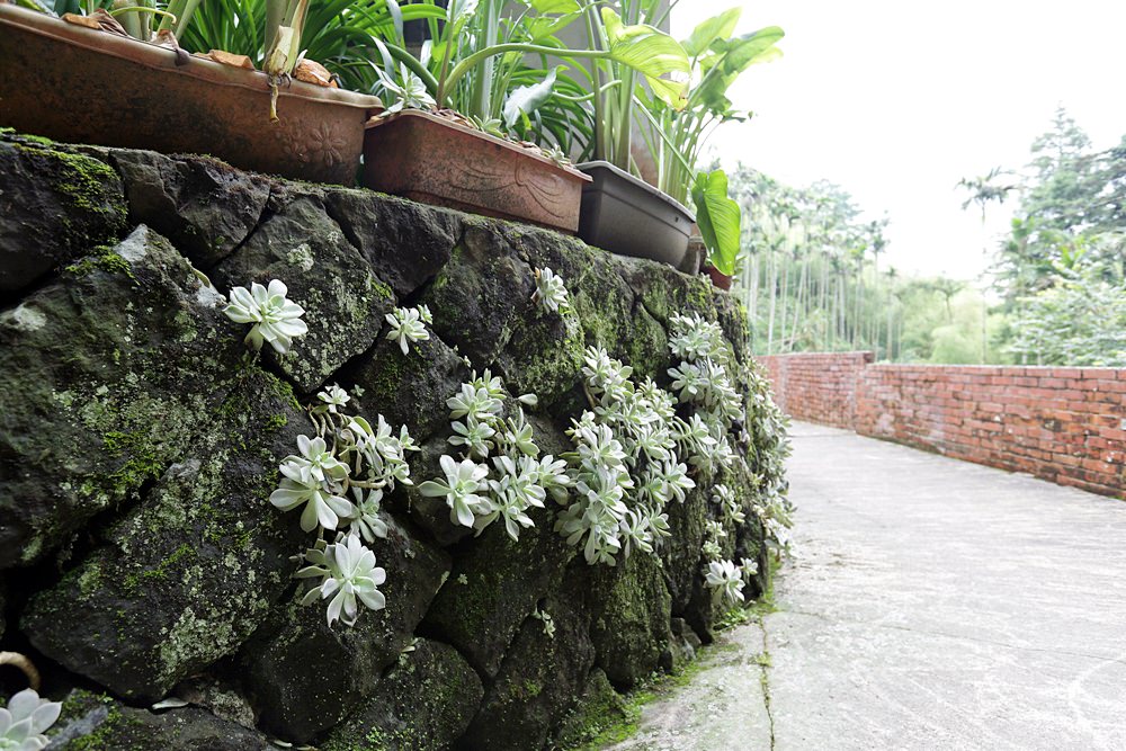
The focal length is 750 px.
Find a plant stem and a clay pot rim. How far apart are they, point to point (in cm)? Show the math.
Plant stem: pixel (499, 51), depth: about 147.6 cm
Clay pot rim: pixel (483, 136), depth: about 138.1 cm
Difference in the image plane: about 20.1 cm
Depth difference = 147.6 - 138.1 = 9.5 cm
Straight-line distance = sqrt(difference in the image plane^2 + depth difference^2) = sqrt(20.1^2 + 9.5^2) = 22.2 cm
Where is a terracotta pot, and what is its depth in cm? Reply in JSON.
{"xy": [467, 171], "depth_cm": 138.1}
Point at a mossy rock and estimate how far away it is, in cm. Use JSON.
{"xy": [184, 559], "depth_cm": 95.4}
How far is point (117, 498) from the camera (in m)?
0.91
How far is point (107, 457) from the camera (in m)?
0.90
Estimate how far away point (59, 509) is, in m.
0.86
